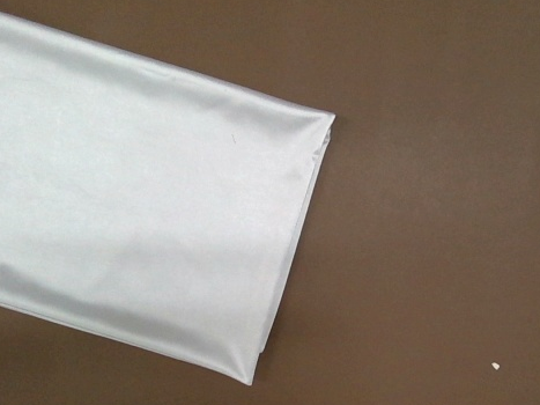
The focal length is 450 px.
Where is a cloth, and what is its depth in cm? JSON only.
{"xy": [116, 242], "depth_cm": 55.8}
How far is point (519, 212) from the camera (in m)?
0.558
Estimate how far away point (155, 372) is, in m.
0.575
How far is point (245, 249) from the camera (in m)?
0.559
